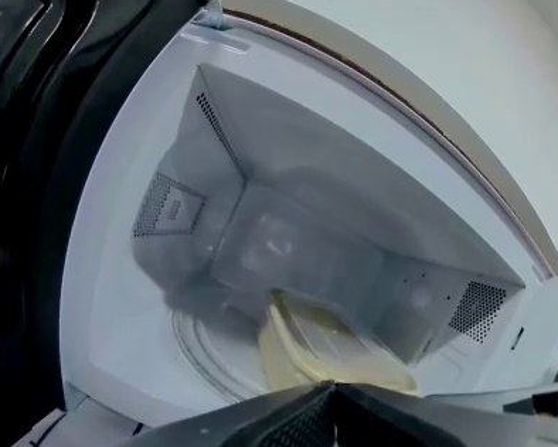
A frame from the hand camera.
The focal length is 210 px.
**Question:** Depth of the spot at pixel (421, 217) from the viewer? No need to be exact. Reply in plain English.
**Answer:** Depth: 0.14 m.

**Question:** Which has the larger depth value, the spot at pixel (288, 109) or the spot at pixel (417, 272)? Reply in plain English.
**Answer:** The spot at pixel (417, 272) is deeper.

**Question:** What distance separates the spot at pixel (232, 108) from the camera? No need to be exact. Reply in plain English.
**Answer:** 0.14 m from the camera.

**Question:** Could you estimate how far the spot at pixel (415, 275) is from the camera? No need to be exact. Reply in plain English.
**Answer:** Maybe 0.26 m.

